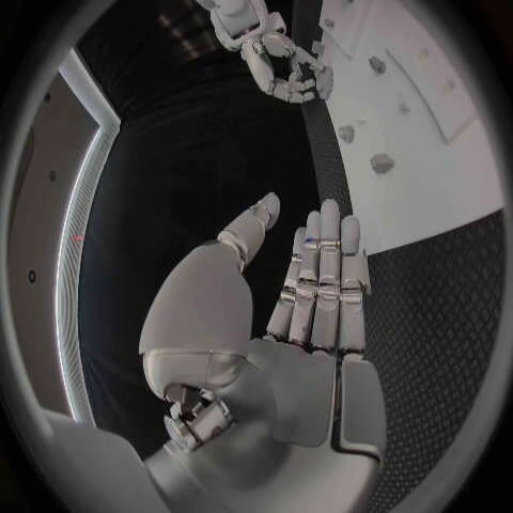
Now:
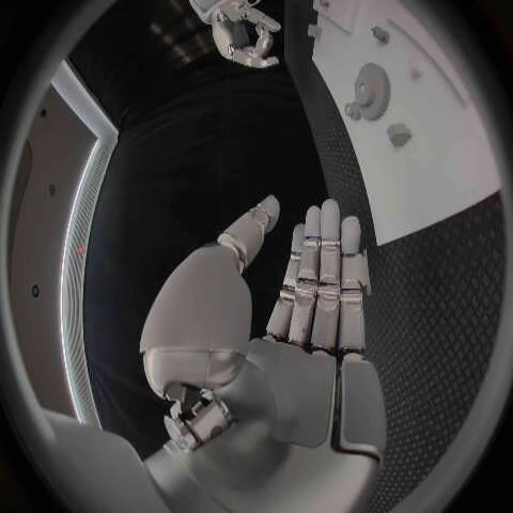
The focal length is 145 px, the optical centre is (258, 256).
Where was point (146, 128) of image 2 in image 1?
[149, 121]
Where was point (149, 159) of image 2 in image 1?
[150, 153]
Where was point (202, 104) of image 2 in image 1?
[205, 102]
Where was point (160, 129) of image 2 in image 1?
[163, 123]
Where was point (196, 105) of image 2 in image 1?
[199, 102]
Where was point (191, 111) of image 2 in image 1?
[195, 108]
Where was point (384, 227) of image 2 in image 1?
[365, 239]
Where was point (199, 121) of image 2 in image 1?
[202, 119]
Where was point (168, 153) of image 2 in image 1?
[169, 148]
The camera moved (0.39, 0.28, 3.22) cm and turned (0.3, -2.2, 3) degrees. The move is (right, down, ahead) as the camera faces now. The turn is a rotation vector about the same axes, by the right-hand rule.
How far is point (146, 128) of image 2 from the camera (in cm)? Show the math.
Match in image 1: (149, 121)
Lens distortion: too large to triangulate
Estimated depth ≈ 92.4 cm
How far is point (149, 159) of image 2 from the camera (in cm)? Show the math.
Match in image 1: (150, 153)
Lens distortion: too large to triangulate
Estimated depth ≈ 84.5 cm
